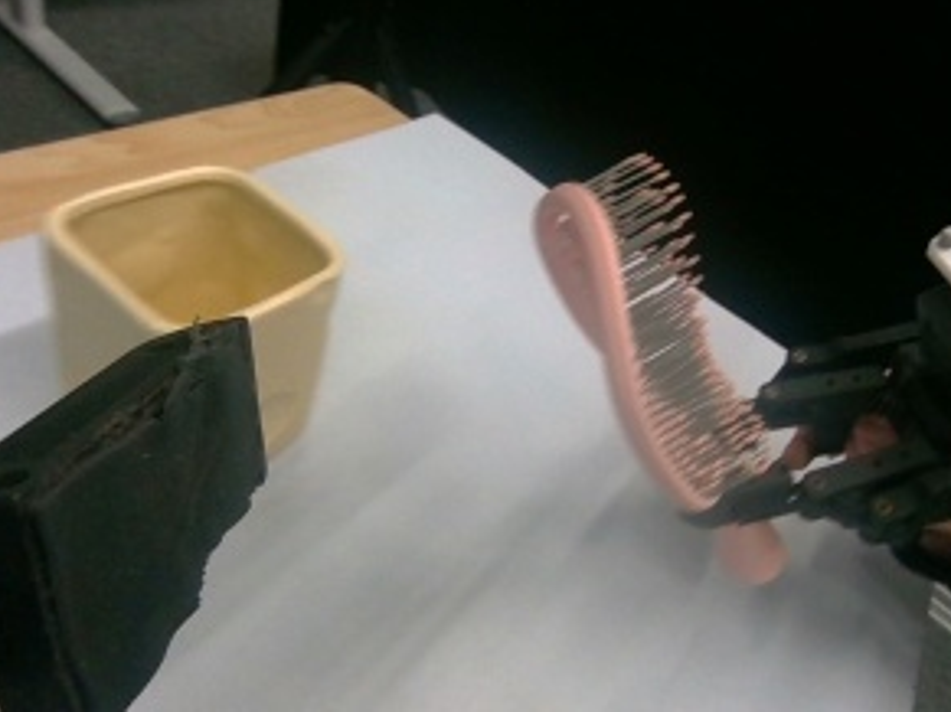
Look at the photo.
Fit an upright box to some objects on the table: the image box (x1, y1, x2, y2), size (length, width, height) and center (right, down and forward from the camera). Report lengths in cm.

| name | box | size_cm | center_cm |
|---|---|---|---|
| yellow square cup | [42, 167, 343, 457] | [8.8, 8.4, 11.1] | [-11.3, -0.4, 30.3] |

